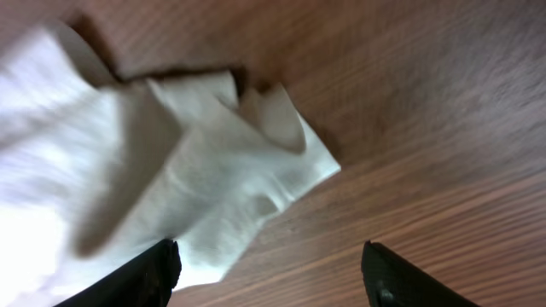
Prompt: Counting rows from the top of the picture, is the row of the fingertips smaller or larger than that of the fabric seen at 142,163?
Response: Larger.

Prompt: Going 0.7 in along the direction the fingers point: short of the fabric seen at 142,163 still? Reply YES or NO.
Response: YES.

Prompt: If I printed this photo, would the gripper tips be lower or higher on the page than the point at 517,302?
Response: Higher.

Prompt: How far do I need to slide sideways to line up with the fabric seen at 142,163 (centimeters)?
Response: Left: 6 cm.

